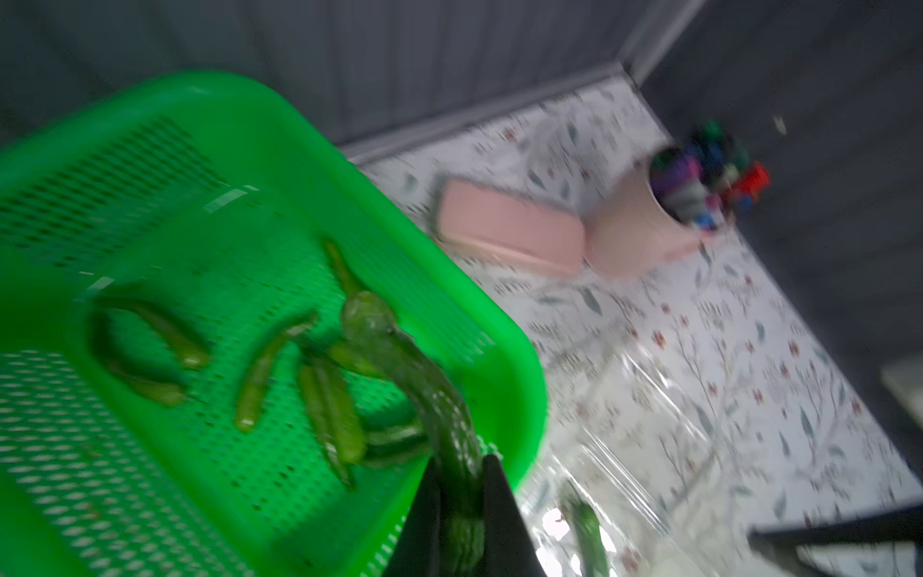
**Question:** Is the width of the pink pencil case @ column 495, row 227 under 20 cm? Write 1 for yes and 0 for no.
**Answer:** 1

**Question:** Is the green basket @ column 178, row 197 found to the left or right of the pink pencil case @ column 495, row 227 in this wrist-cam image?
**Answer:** Left

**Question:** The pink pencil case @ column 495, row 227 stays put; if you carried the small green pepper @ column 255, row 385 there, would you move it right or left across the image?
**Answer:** Right

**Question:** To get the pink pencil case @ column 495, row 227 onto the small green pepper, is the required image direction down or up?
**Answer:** Down

